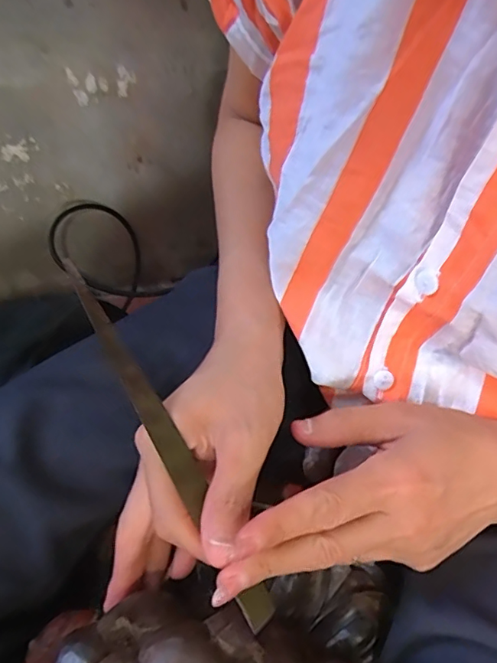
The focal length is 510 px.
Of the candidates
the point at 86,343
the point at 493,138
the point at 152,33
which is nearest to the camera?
the point at 493,138

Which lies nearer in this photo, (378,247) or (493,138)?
(493,138)

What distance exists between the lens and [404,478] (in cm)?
23.0

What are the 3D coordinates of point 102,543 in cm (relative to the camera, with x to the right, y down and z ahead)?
(-9.0, 13.1, 31.4)

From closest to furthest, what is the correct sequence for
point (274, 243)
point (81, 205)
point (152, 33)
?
point (274, 243), point (152, 33), point (81, 205)

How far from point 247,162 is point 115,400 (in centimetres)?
17.8

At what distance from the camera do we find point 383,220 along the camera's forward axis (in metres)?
0.244

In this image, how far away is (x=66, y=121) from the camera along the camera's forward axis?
512 mm

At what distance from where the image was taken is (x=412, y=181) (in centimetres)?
22.6

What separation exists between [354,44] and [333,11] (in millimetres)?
18

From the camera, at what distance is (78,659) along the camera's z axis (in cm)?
23.0

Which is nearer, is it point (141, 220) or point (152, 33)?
point (152, 33)

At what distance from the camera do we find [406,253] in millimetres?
242

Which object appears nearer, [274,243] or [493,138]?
[493,138]

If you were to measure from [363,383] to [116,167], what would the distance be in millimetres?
396

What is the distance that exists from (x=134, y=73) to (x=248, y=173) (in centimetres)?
24.5

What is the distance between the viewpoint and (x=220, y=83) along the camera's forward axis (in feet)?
1.745

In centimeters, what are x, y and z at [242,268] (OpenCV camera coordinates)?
(-0.4, -3.7, 30.2)

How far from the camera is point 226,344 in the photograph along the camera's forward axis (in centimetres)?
27.0

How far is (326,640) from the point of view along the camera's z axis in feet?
0.925

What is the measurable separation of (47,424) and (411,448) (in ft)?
0.644

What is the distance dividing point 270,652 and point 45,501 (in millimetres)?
140

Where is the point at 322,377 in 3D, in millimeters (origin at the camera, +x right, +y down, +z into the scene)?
(42, 26, 290)
